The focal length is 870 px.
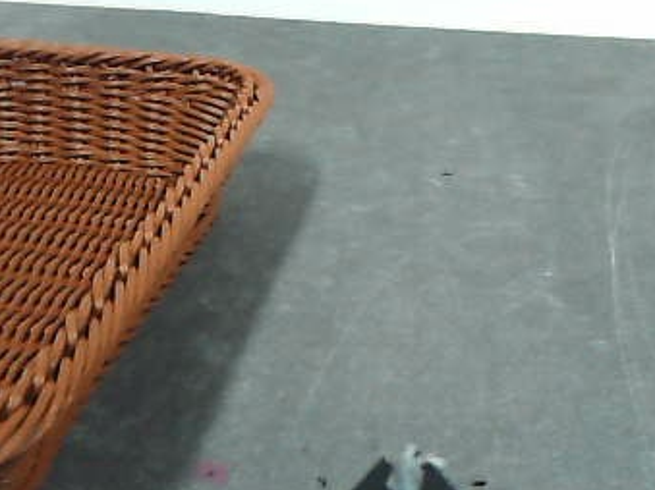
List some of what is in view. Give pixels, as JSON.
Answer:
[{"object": "basket", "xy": [72, 303]}]

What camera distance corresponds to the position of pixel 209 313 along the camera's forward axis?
1.201 feet

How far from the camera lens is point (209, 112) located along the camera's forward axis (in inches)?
16.69

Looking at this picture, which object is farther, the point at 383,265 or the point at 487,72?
the point at 487,72

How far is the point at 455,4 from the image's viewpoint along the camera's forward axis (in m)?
0.703

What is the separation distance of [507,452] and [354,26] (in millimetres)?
493

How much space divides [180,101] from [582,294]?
0.207 m

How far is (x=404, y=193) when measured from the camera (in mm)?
465

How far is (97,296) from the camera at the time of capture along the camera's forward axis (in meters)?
0.264

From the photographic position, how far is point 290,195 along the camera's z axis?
0.459m

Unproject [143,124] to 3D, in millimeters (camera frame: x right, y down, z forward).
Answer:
(-86, -56, 429)

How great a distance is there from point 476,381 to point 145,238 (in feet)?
0.438

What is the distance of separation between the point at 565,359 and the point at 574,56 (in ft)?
1.305

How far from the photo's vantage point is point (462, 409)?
1.036 ft

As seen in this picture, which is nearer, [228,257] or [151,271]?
[151,271]

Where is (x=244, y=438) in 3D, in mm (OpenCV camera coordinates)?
(-29, 67, 302)

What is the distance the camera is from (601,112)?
573 mm

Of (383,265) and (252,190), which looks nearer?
(383,265)
